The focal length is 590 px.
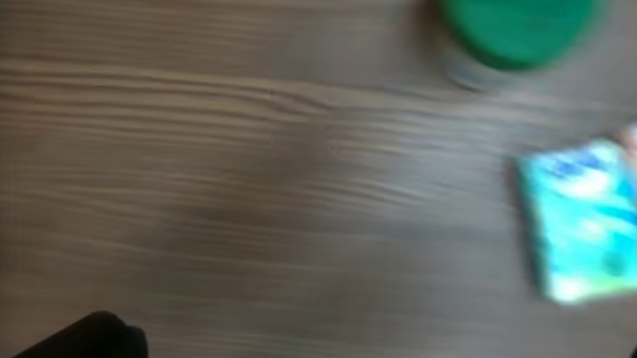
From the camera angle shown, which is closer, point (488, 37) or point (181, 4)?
point (488, 37)

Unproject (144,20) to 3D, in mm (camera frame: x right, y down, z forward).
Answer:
(-93, -86, 328)

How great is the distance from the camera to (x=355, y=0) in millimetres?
318

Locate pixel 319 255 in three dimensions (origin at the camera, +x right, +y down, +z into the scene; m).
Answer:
(0.001, 0.040, 0.320)

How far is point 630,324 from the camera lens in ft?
1.00

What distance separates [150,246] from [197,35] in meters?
0.12

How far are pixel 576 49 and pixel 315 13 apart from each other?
144mm

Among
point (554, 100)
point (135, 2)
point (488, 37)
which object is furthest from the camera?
point (135, 2)

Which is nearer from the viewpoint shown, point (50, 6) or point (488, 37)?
point (488, 37)

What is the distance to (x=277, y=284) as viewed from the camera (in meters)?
0.32

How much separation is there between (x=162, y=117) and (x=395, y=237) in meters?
0.14

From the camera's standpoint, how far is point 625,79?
304 millimetres

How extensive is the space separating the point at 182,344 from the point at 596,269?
0.709 feet

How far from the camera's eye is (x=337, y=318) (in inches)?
12.58

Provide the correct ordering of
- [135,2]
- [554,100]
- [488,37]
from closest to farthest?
[488,37] < [554,100] < [135,2]

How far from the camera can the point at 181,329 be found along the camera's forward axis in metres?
0.33

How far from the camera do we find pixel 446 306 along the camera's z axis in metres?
0.31

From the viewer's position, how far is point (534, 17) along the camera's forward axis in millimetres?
227

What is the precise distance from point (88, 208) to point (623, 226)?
0.28m

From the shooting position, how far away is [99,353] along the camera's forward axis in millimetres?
91

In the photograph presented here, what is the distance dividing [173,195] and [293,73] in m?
0.09

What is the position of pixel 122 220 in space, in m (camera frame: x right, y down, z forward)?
(-0.103, 0.022, 0.330)
